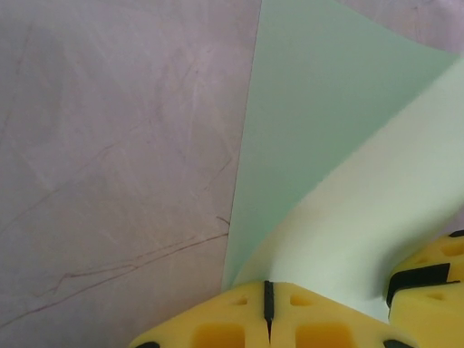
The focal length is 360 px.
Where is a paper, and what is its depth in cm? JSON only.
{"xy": [333, 73], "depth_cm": 9.7}
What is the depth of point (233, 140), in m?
0.081
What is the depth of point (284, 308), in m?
0.074
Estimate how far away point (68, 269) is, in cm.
6.3
